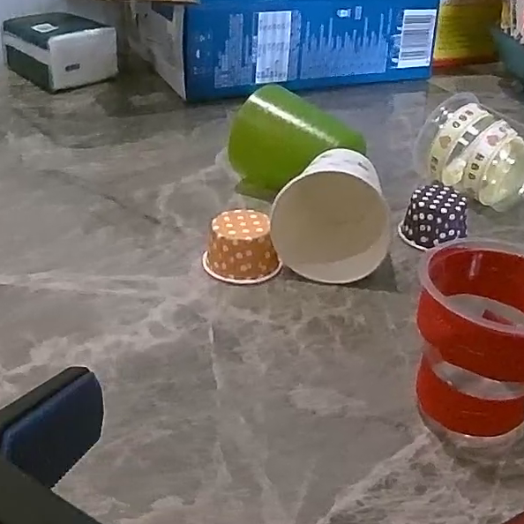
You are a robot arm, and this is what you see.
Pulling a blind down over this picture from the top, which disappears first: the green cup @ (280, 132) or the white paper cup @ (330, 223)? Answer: the green cup
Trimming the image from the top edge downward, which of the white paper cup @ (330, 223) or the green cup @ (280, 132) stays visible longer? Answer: the white paper cup
